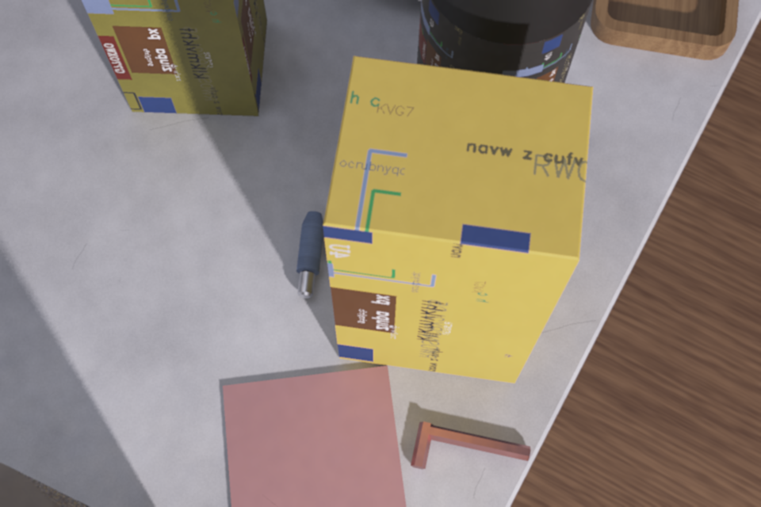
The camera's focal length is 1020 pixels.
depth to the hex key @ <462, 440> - 52cm.
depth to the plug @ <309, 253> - 55cm.
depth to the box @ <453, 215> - 37cm.
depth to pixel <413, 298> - 43cm.
